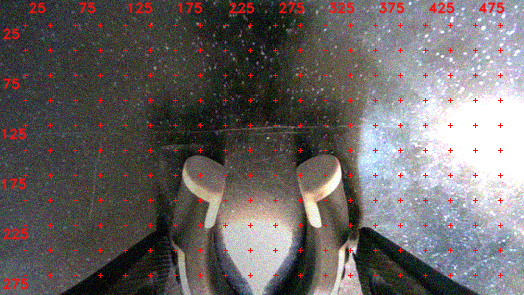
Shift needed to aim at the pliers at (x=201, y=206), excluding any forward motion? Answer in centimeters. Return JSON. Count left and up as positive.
{"left_cm": 1.5, "up_cm": 2.6}
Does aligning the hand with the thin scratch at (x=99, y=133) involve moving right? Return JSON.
{"answer": false}
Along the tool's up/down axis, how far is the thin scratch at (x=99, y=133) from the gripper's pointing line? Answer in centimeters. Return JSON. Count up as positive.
{"up_cm": 4.5}
